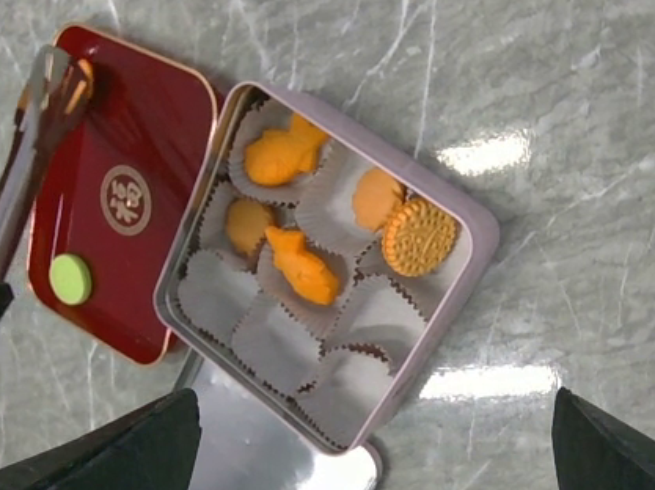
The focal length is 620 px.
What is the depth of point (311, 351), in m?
0.444
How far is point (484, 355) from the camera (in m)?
0.403
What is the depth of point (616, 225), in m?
0.352
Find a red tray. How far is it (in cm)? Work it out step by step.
Location: (121, 176)
Edge pixels: (86, 330), (141, 50)
Span in pixels = √((141 - 86)² + (330 - 50)²) = 285 px
Physical span ≈ 24.2 cm
Distance from the camera = focal length · physical span / span in pixels = 620 · 24.2 / 285 = 52.6 cm
